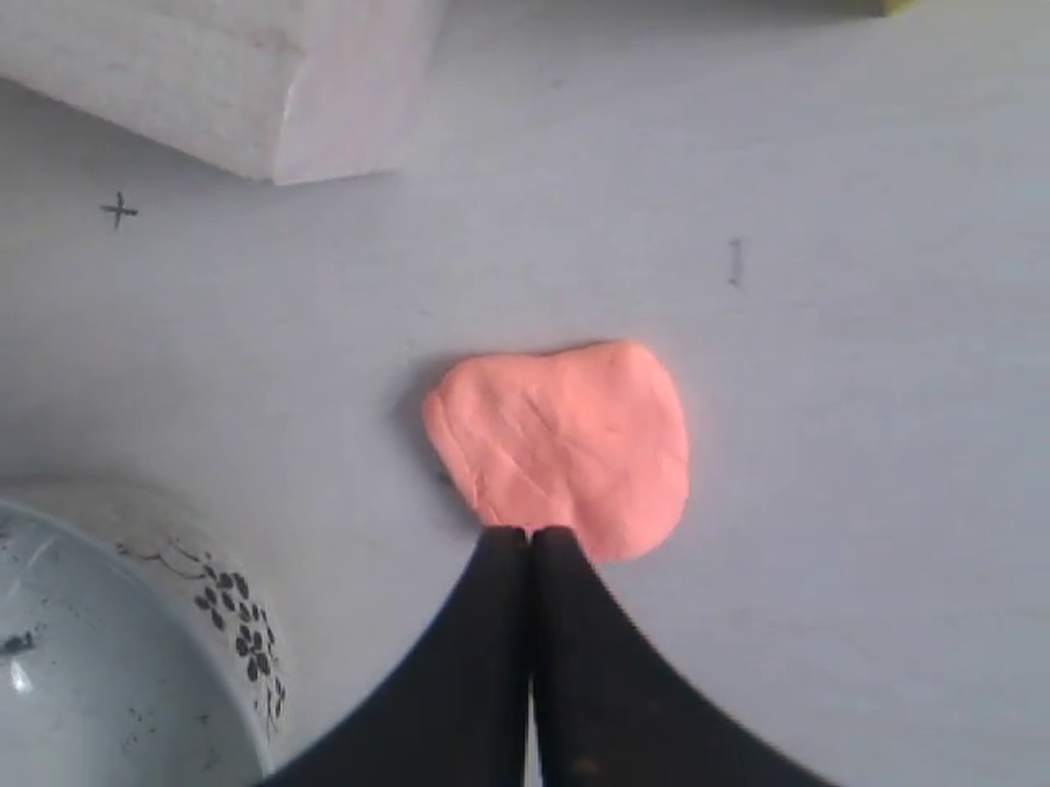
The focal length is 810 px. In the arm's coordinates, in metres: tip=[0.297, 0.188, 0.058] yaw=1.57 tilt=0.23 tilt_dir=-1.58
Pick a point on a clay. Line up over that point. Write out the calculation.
Clay: pixel (561, 440)
Going straight down, the gripper lands at: (596, 402)
Offset right in the picture ≈ -0.007 m
Offset up in the picture ≈ -0.010 m
Picture right, in the arm's axes = (cos(yaw), sin(yaw)) = (cos(1.57), sin(1.57)) = (0.001, 1.000)
Picture up, in the arm's axes = (-sin(yaw), cos(yaw)) = (-1.000, 0.001)
Move = offset right * picture right + offset up * picture up = -0.007 * (0.001, 1.000) + (-0.010) * (-1.000, 0.001) = (0.010, -0.007) m
Target = tip + move = (0.297, 0.188) + (0.010, -0.007) = (0.307, 0.181) m
Distance to move = sqrt(0.010^2 + (-0.007)^2) = 0.012 m
Lined up to begin with (within 0.02 m)? 0.012 < 0.02, so yes
